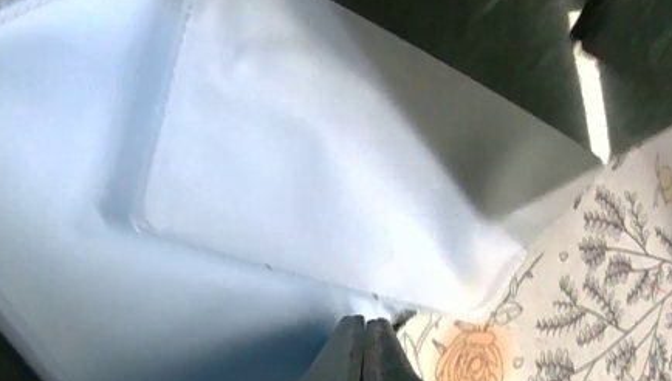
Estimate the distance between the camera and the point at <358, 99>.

13.4 cm

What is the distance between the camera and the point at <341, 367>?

10.6 cm

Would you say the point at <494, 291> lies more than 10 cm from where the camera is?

yes

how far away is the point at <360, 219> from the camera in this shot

13.7 cm

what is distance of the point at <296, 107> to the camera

13.0 cm

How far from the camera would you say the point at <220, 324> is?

12.6 cm

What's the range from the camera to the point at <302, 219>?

13.2 cm

